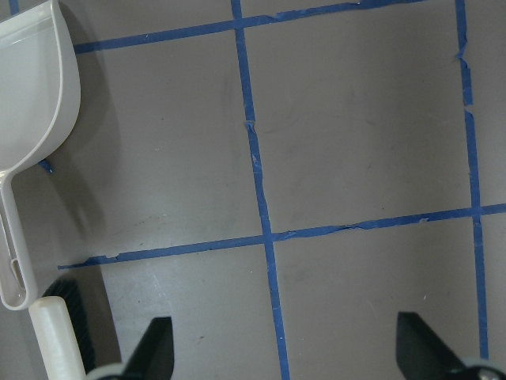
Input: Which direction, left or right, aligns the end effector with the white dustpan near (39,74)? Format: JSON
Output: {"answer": "left"}
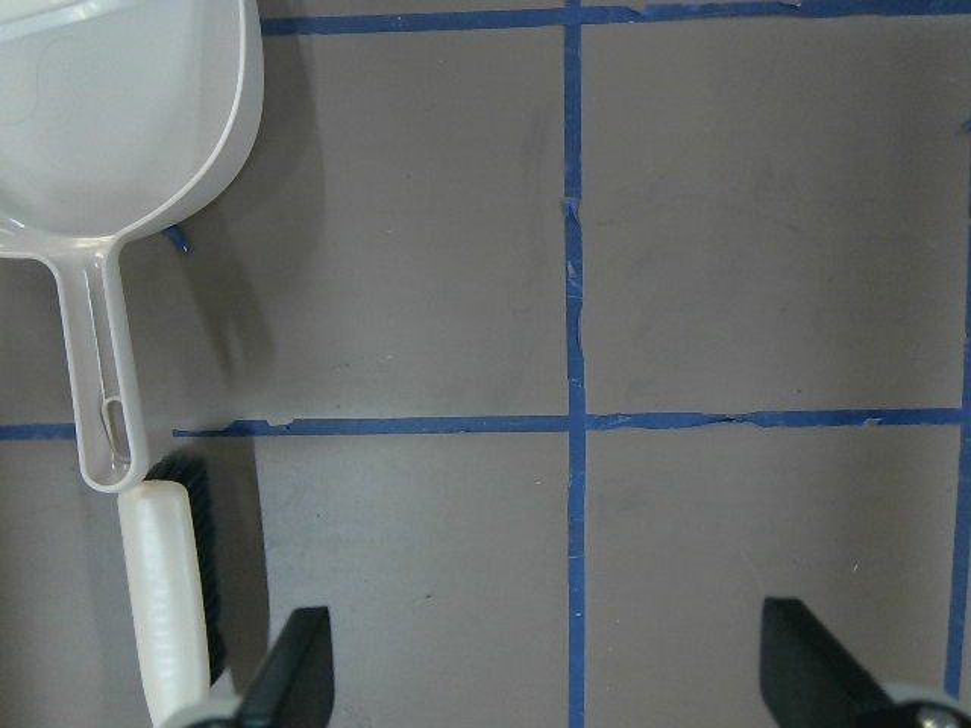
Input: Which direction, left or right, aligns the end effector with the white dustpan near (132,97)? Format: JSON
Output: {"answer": "left"}
